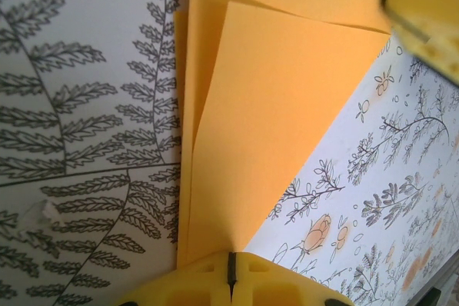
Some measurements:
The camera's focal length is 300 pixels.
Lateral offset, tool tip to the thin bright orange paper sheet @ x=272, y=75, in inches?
right: 0.4

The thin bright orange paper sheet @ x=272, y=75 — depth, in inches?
3.2

